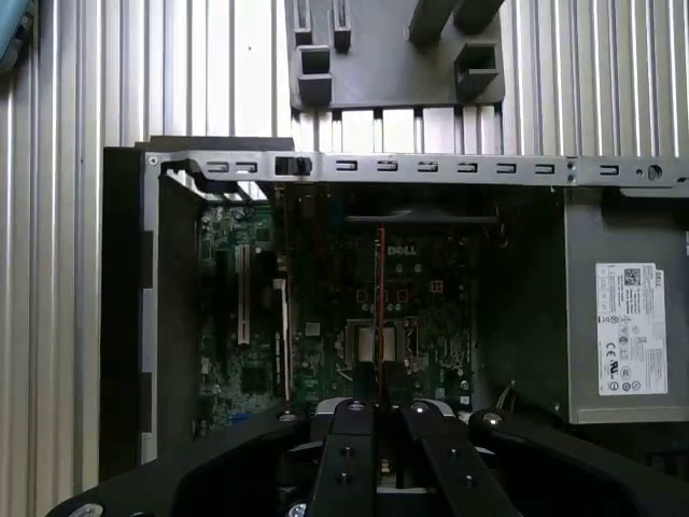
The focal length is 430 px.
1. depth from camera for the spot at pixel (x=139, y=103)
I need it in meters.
Around 0.392 m.
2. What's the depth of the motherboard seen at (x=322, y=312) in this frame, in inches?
Depth: 15.2 in.
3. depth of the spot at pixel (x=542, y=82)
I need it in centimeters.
41.3 cm or so.
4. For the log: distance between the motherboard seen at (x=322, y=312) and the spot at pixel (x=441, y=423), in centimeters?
approx 27.8 cm
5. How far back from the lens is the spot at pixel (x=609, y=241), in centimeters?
I'd estimate 25.2 cm.
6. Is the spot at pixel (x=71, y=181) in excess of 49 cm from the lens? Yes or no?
no
